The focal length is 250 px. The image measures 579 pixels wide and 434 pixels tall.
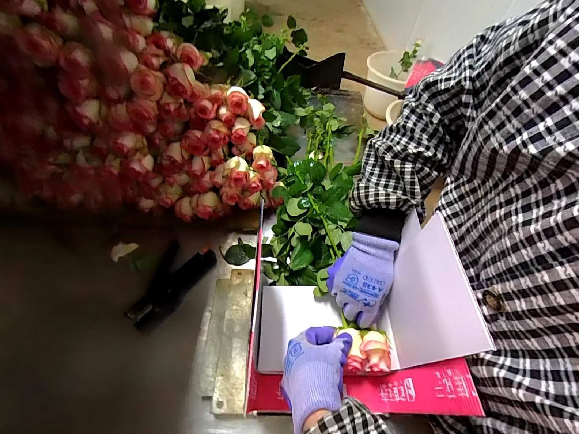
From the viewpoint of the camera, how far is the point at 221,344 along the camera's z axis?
412 millimetres

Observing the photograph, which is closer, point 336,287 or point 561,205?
point 561,205

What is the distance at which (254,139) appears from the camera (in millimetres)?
554

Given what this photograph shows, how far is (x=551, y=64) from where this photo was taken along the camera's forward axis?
0.157 metres

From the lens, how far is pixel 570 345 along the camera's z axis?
0.153m

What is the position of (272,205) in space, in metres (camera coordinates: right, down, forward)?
(-0.039, -0.027, 0.587)

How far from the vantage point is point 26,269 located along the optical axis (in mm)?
481

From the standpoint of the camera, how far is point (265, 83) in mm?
680

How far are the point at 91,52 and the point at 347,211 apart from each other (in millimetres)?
498

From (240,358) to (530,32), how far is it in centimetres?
50.1

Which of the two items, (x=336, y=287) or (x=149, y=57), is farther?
(x=149, y=57)

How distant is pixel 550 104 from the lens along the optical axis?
0.157m

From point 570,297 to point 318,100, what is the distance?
93.7 cm

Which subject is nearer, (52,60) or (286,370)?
(286,370)

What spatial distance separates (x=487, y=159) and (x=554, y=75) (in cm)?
6.4

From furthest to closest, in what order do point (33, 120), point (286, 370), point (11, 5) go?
1. point (33, 120)
2. point (11, 5)
3. point (286, 370)

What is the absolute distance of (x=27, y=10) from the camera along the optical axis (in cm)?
34.5

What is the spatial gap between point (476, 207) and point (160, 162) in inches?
20.47

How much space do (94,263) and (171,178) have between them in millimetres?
232

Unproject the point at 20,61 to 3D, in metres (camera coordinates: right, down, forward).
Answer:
(-0.421, -0.243, 0.396)

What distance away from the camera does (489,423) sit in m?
0.194

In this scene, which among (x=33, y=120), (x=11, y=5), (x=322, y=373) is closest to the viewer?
(x=322, y=373)

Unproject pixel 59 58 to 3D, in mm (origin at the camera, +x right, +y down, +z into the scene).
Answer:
(-336, -231, 369)
